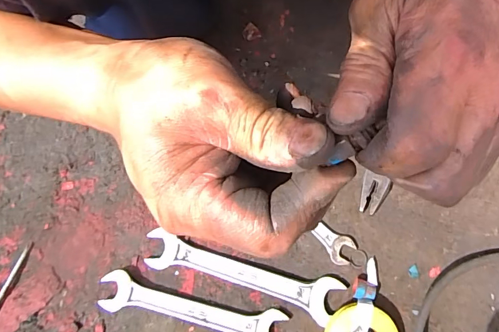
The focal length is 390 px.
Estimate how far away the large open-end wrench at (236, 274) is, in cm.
41.0
